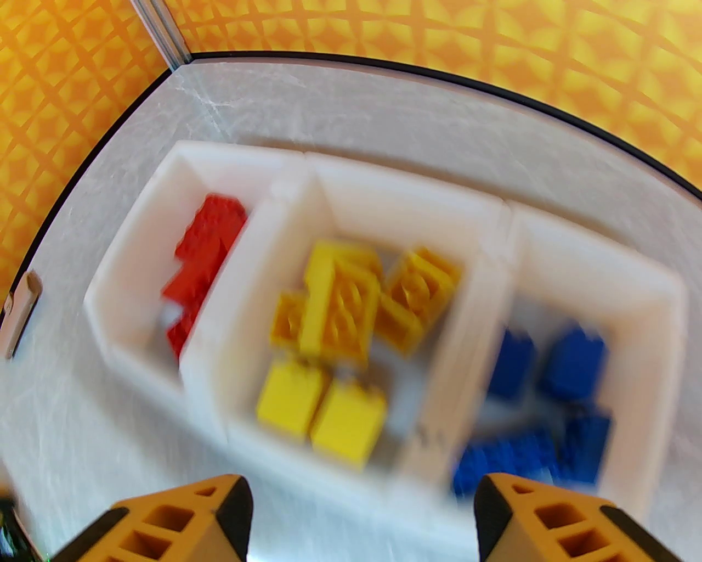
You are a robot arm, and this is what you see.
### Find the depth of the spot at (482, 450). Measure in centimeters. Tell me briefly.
From where the picture was taken, the spot at (482, 450) is about 18.6 centimeters away.

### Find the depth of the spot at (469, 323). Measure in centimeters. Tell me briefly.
From where the picture was taken, the spot at (469, 323) is about 15.9 centimeters away.

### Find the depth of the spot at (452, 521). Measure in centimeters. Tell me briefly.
From where the picture was taken, the spot at (452, 521) is about 15.7 centimeters away.

